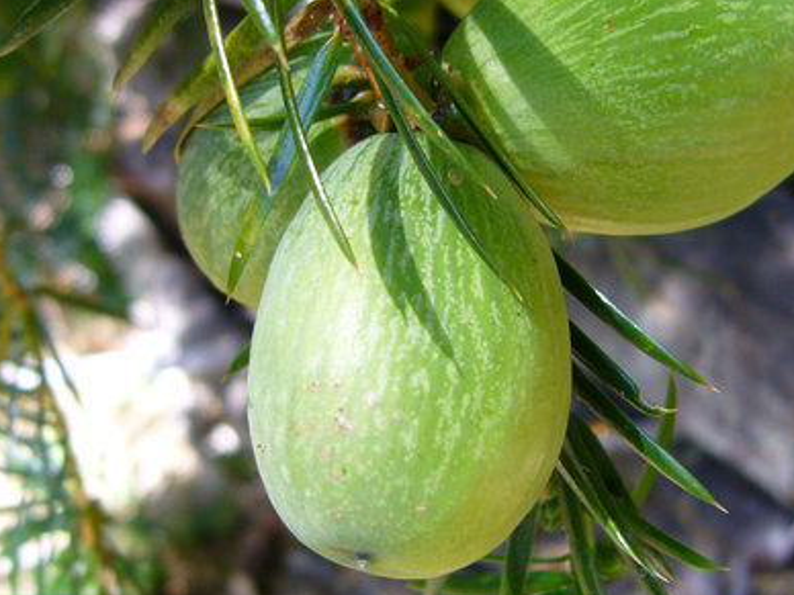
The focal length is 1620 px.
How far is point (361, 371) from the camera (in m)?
0.12
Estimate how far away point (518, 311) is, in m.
0.12
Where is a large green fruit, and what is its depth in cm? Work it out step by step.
Position in the image: (408, 369)
Opposite edges: (400, 577), (404, 144)
Size in pixels = sqrt((404 - 400)^2 + (577 - 144)^2) = 433 px
Physical size ≈ 3.2 cm
Depth = focal length * physical size / size in pixels = 1620 * 3.2 / 433 = 12.0 cm
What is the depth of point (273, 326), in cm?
12.3
